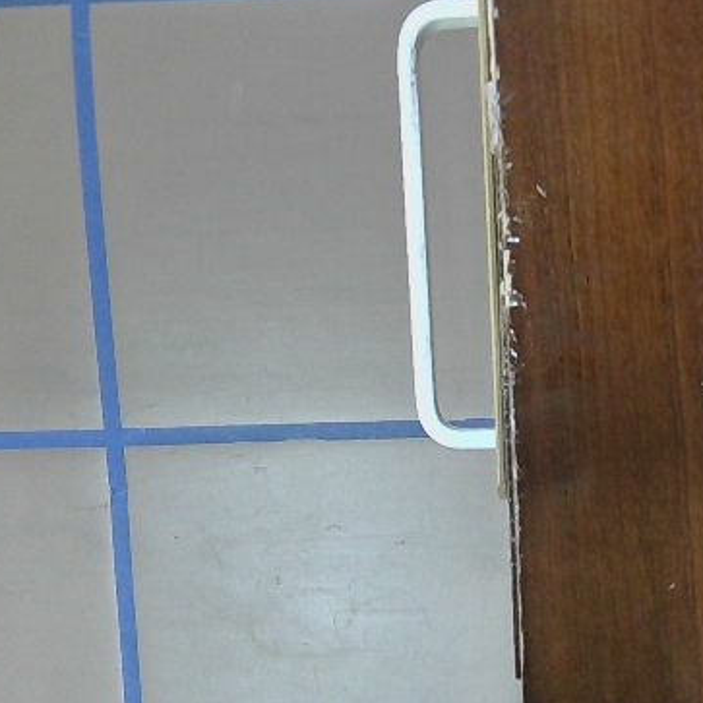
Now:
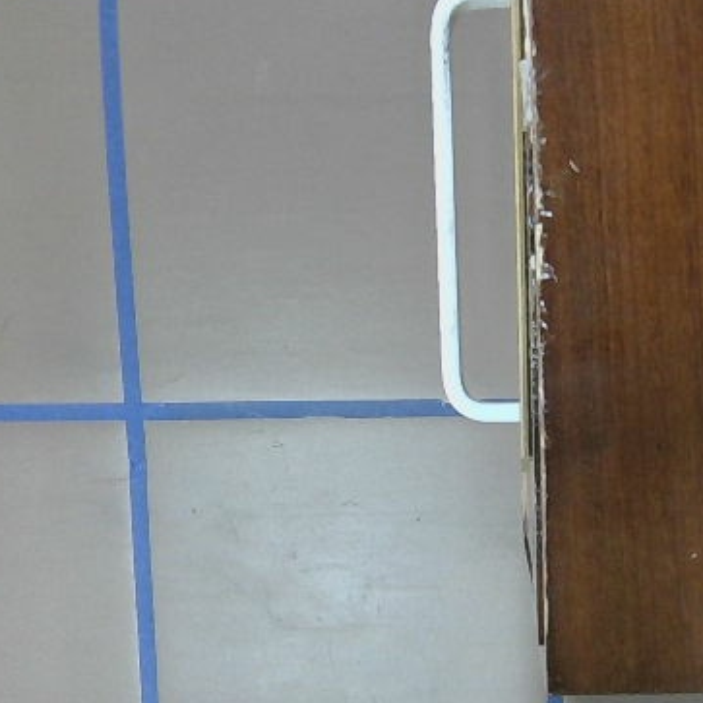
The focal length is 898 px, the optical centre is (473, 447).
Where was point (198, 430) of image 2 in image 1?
[179, 456]
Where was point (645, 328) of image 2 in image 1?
[618, 354]
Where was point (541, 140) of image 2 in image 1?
[506, 165]
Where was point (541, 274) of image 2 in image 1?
[510, 301]
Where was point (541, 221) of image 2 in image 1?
[509, 247]
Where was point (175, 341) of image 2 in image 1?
[154, 366]
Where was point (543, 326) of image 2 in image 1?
[513, 354]
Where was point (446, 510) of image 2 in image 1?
[431, 532]
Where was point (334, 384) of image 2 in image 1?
[315, 406]
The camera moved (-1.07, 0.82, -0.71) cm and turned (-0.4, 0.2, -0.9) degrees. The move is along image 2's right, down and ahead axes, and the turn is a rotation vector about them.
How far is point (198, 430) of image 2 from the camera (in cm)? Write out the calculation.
Same point in image 1: (179, 456)
Lens distortion: small
Without the rotation = (179, 456) rotated by (0.4, -0.2, 0.9) degrees = (175, 445)
Shift in x = 175 - 198 = -23 px
Pixels from centre = 175 - 473 = -298 px
Depth = (focal length × move right - pixels from centre × move ahead) / shift = (898 × (-1.07) - (-298) × (-0.71)) / (-23) = (-960.86 - 211.58) / (-23) = -1172.44 / (-23) = 51.0 cm
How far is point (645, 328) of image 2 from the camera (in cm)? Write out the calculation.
Same point in image 1: (618, 354)
Lens distortion: small
Without the rotation = (618, 354) rotated by (0.4, -0.2, 0.9) degrees = (616, 350)
Shift in x = 616 - 645 = -29 px
Pixels from centre = 616 - 473 = 143 px
Depth = (focal length × move right - pixels from centre × move ahead) / shift = (898 × (-1.07) - 143 × (-0.71)) / (-29) = (-960.86 - (-101.53)) / (-29) = -859.33 / (-29) = 29.6 cm
